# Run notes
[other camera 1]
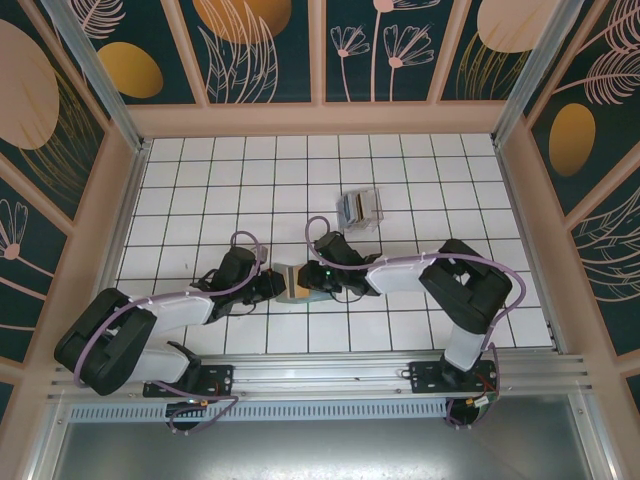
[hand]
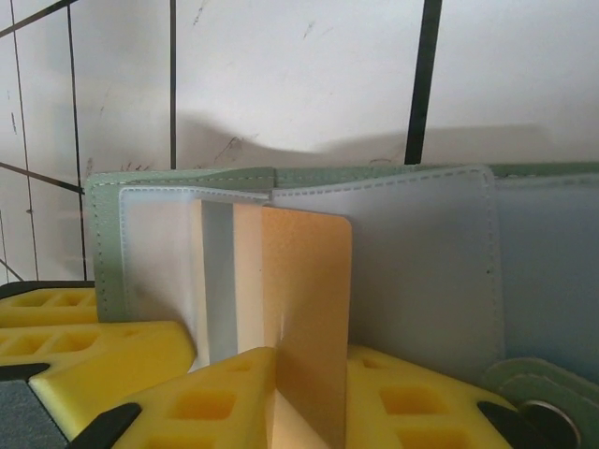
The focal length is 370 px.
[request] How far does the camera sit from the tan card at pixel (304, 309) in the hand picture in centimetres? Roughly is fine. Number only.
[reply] 9
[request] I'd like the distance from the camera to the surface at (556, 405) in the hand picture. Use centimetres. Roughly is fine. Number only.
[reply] 6
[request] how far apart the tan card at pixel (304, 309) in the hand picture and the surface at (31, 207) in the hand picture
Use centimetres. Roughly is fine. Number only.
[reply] 29
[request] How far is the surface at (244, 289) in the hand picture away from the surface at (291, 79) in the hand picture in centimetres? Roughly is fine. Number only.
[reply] 6
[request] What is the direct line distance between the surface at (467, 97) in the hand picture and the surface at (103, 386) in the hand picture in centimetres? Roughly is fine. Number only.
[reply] 11
